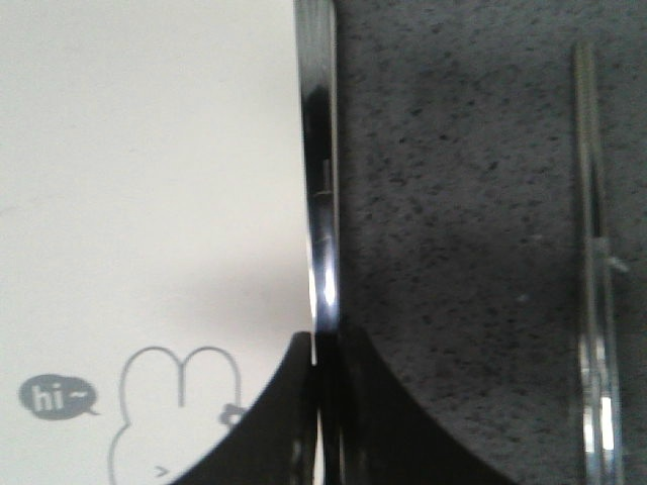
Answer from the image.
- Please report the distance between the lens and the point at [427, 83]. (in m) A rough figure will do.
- 0.19 m.
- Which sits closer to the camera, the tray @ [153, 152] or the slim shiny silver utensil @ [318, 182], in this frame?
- The slim shiny silver utensil.
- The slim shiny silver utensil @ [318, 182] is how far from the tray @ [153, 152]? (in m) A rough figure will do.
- 0.10 m.
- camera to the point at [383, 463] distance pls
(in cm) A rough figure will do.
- 6 cm.
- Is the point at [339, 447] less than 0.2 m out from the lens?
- Yes.
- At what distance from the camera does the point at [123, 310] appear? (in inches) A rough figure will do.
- 8 in.
